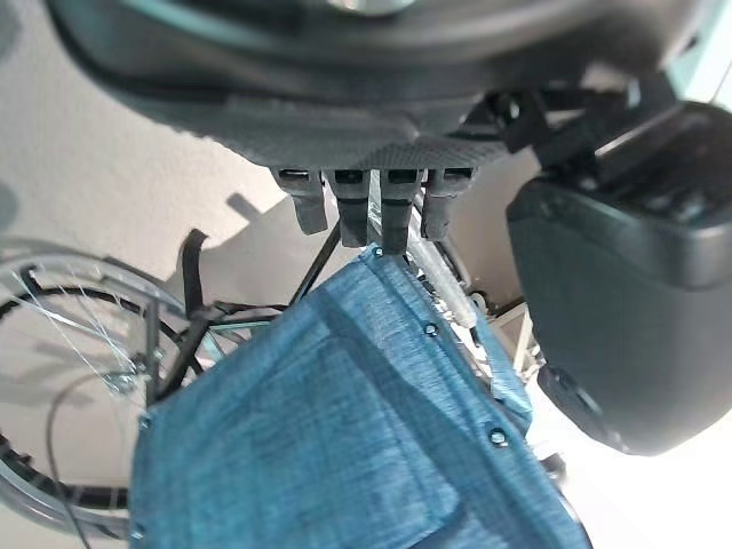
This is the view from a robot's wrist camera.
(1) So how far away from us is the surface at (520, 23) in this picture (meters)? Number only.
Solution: 0.047
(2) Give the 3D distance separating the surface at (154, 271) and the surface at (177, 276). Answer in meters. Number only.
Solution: 0.046
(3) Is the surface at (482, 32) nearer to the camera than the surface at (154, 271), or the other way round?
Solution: surface at (482, 32)
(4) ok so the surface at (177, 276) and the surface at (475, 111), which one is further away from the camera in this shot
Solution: surface at (177, 276)
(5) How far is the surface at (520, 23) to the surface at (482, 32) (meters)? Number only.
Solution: 0.005
